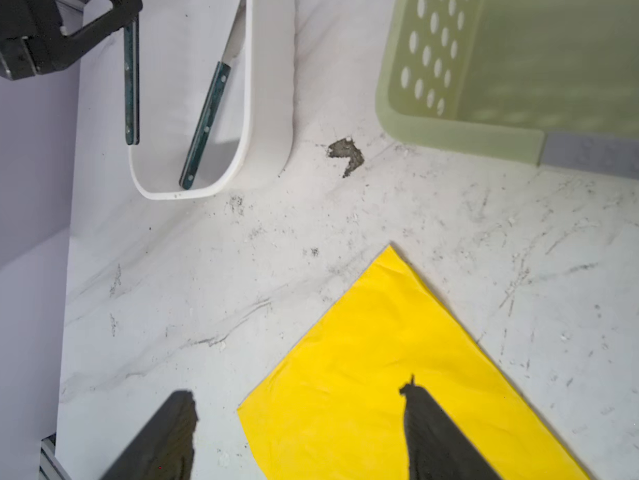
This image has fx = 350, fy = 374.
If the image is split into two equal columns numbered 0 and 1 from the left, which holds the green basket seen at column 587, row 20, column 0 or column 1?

column 1

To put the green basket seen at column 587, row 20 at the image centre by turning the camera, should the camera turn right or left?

right

